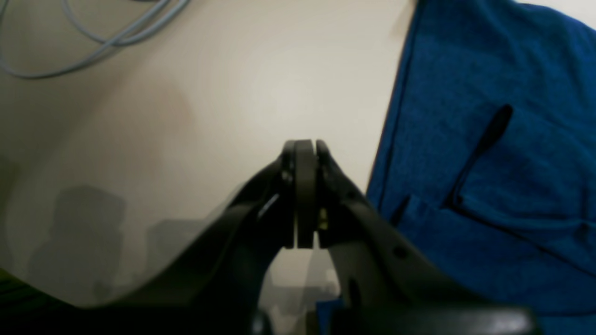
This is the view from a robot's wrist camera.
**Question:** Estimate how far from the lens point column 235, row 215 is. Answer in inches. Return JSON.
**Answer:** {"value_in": 3.0}

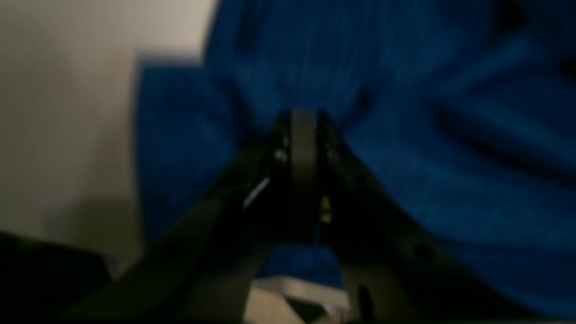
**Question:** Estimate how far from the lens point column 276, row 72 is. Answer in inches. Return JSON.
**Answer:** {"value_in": 5.3}

